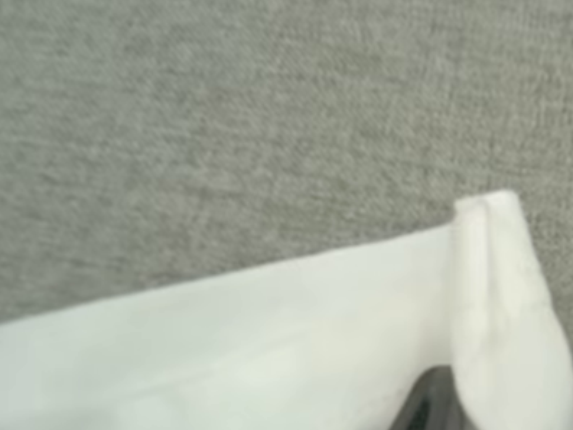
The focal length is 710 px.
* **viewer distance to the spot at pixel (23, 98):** 14.2 cm
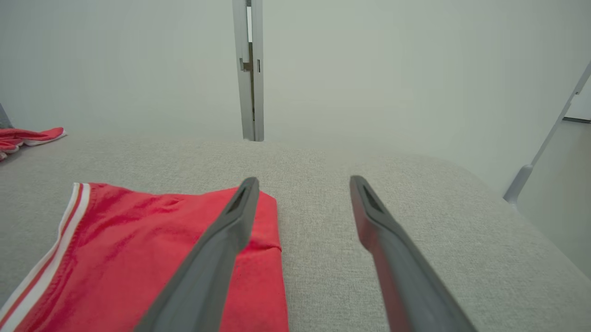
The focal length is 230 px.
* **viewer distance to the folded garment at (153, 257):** 19.0 cm
